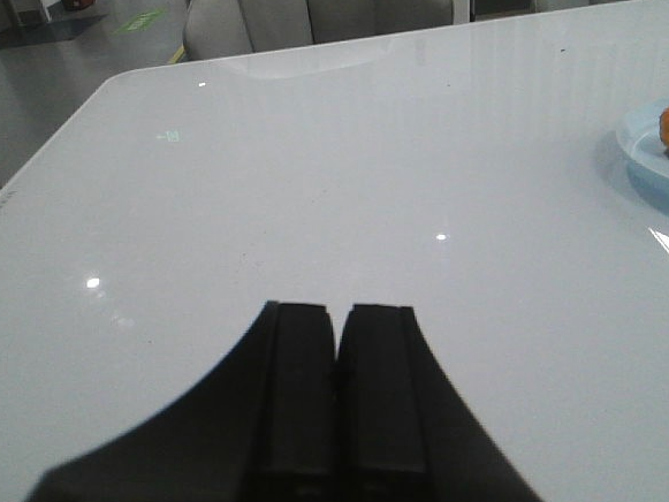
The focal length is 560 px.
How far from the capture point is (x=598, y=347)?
304 millimetres

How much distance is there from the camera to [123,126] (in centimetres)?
67.5

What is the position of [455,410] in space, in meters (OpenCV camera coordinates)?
(0.018, 0.023, 0.084)

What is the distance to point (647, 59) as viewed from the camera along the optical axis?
24.15 inches

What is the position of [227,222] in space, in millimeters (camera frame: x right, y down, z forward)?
(-87, -23, 461)

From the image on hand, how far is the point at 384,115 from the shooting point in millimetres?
592

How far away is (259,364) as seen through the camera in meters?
0.092

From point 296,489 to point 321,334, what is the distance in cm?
3.6

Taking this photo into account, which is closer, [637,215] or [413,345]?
[413,345]

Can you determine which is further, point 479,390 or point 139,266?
point 139,266

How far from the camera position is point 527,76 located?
62.5cm

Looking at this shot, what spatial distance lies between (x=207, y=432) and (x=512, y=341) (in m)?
0.270

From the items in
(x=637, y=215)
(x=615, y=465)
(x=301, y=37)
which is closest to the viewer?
(x=615, y=465)

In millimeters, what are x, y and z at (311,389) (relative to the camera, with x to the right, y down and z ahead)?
(-3, 21, 88)

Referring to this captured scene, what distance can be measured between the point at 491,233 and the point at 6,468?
31.9cm

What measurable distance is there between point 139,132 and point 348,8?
56.4cm

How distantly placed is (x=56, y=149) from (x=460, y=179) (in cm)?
45.9

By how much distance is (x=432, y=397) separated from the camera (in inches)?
3.42

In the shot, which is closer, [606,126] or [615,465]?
[615,465]

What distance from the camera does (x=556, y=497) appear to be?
9.64 inches

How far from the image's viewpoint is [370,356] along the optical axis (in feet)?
0.317

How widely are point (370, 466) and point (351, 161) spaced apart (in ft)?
1.506

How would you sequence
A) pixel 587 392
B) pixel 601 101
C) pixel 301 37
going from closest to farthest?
pixel 587 392 → pixel 601 101 → pixel 301 37
